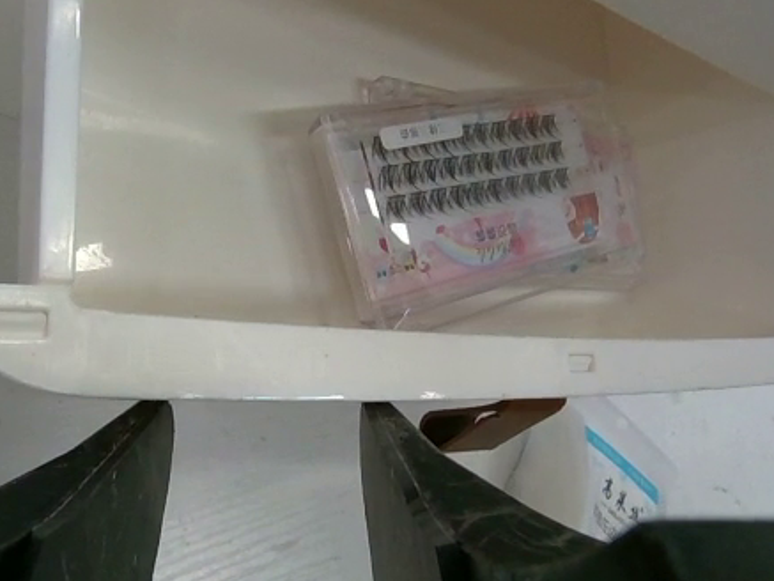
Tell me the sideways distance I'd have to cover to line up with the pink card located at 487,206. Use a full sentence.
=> Lining my fingers up with the pink card located at 487,206 takes a sideways move of 2.7 in right.
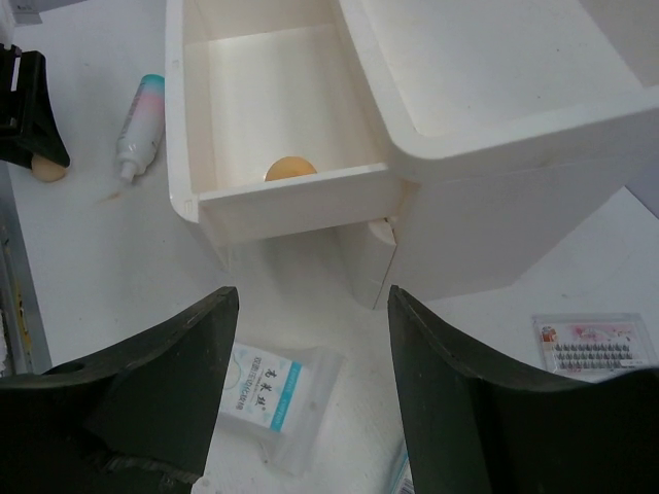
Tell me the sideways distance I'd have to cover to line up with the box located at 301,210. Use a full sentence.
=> Lining my fingers up with the box located at 301,210 takes a sideways move of 0.5 in left.
